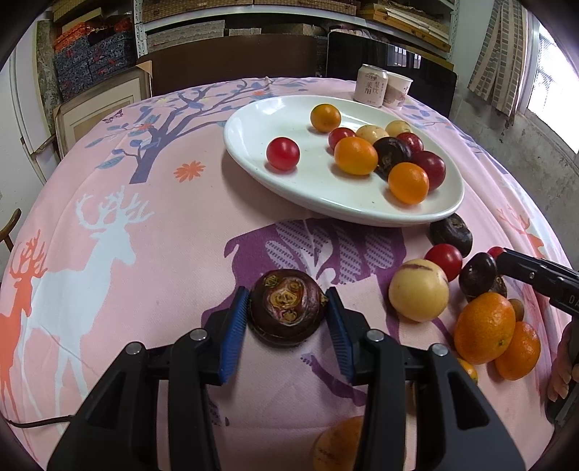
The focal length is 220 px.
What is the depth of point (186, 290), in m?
0.128
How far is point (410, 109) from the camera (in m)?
0.415
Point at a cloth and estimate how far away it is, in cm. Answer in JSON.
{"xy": [152, 232], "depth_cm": 15.5}
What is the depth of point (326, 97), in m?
0.283
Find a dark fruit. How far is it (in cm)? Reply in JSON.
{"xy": [287, 312], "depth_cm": 10.4}
